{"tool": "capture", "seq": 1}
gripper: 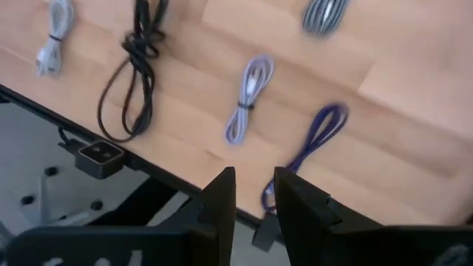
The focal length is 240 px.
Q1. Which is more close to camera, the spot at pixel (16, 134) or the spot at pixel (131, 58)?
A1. Weighing the spot at pixel (16, 134) against the spot at pixel (131, 58) for camera distance, the nearer is the spot at pixel (131, 58).

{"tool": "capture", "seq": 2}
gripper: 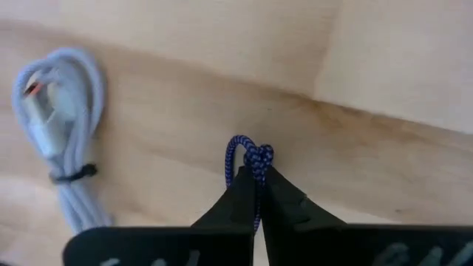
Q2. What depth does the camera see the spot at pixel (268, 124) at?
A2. The camera is separated from the spot at pixel (268, 124) by 10.0 cm.

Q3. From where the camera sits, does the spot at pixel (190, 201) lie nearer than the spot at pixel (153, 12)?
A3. no

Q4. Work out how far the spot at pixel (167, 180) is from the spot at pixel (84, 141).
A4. The distance from the spot at pixel (167, 180) to the spot at pixel (84, 141) is 4.4 cm.

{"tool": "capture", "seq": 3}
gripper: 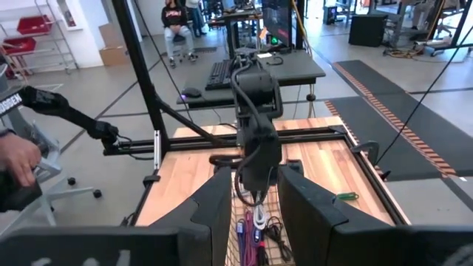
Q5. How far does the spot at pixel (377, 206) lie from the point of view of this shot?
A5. The image puts the spot at pixel (377, 206) at a depth of 67.8 cm.

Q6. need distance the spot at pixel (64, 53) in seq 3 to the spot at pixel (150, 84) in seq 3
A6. From the spot at pixel (64, 53) in seq 3 to the spot at pixel (150, 84) in seq 3 it is 567.6 cm.

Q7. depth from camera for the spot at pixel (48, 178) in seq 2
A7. The distance from the camera to the spot at pixel (48, 178) in seq 2 is 15.2 cm.

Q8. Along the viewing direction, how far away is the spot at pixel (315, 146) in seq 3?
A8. Along the camera's viewing axis, the spot at pixel (315, 146) in seq 3 is 93.7 cm out.

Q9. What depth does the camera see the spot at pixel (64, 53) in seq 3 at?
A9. The spot at pixel (64, 53) in seq 3 is at a depth of 513.3 cm.

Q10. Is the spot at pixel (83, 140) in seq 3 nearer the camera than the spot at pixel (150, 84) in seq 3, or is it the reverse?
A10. Of the spot at pixel (83, 140) in seq 3 and the spot at pixel (150, 84) in seq 3, the one in front from the camera's view is the spot at pixel (150, 84) in seq 3.

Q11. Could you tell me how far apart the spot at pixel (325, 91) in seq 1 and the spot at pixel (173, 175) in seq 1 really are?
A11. The distance separating the spot at pixel (325, 91) in seq 1 and the spot at pixel (173, 175) in seq 1 is roughly 22.7 cm.

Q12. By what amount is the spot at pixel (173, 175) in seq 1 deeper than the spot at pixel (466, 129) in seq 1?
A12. The additional distance from the camera to the spot at pixel (173, 175) in seq 1, beyond the spot at pixel (466, 129) in seq 1, is 11.2 cm.

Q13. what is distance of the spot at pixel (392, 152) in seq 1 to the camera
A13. The spot at pixel (392, 152) in seq 1 lies at roughly 25.2 cm from the camera.

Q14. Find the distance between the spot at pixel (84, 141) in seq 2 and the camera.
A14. The distance between the camera and the spot at pixel (84, 141) in seq 2 comes out to 11.1 cm.

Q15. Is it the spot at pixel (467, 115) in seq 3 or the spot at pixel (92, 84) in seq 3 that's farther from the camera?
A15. Depth comparison of the spot at pixel (467, 115) in seq 3 and the spot at pixel (92, 84) in seq 3: the farther is the spot at pixel (92, 84) in seq 3.

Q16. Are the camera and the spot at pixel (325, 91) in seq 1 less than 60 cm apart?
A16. yes

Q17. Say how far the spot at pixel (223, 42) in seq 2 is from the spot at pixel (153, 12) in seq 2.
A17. The distance from the spot at pixel (223, 42) in seq 2 to the spot at pixel (153, 12) in seq 2 is 3.0 cm.

